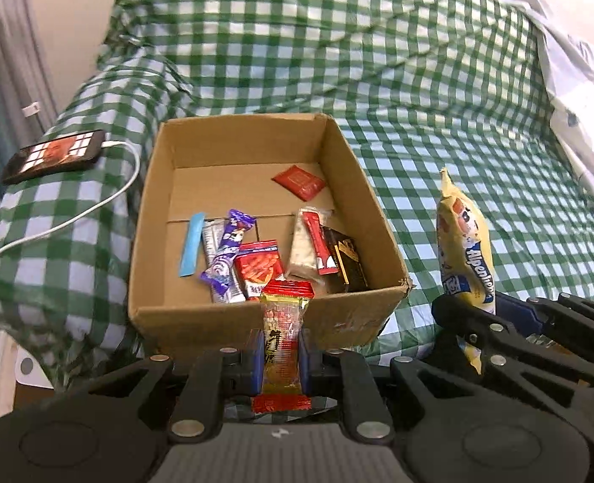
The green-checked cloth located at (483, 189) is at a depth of 62.8 centimeters.
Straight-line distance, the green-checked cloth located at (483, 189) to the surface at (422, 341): 42.9 centimeters.
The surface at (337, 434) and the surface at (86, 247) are 33.1 centimeters apart.
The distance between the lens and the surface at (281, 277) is 39.4 centimeters.
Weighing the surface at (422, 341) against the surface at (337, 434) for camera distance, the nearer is the surface at (337, 434).
